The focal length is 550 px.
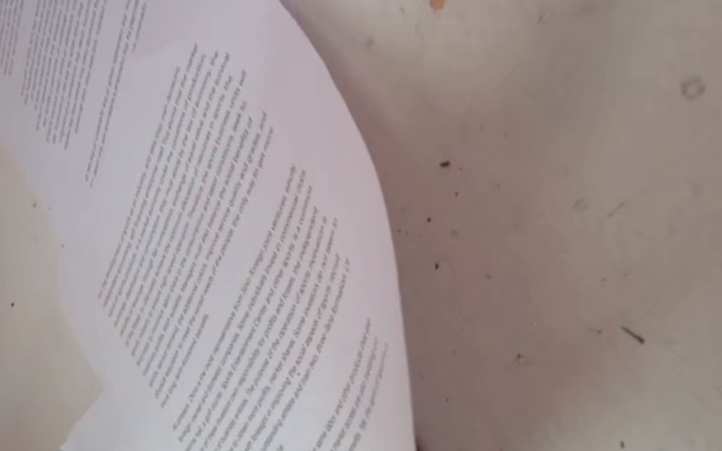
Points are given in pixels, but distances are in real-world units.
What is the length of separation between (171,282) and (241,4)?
0.379 ft

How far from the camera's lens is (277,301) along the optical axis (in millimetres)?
218

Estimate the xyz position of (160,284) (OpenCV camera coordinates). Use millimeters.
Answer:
(-93, 28, 271)

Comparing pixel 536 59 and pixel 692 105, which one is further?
pixel 536 59

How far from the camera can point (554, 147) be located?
0.146 metres

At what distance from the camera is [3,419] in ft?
1.347

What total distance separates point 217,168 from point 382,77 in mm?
89

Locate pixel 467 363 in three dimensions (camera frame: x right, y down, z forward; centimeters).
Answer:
(3.2, 4.0, 16.2)

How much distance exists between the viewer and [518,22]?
0.506 ft

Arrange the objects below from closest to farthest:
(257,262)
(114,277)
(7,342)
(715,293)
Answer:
(715,293) → (257,262) → (114,277) → (7,342)

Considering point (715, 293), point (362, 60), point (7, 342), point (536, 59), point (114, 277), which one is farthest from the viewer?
point (7, 342)

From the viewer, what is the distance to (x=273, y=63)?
218 millimetres

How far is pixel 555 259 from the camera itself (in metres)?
0.145

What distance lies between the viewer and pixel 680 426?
12.2 cm

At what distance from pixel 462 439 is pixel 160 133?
0.615ft

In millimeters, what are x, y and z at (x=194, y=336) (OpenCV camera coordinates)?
(-73, 48, 253)

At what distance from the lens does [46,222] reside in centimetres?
35.0

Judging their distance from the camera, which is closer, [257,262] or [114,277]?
[257,262]

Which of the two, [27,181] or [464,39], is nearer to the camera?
[464,39]

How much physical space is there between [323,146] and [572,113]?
0.291ft

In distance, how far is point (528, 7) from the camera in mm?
153

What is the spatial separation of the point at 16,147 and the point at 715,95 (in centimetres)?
38.1

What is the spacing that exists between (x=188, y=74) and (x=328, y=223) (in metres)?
0.098
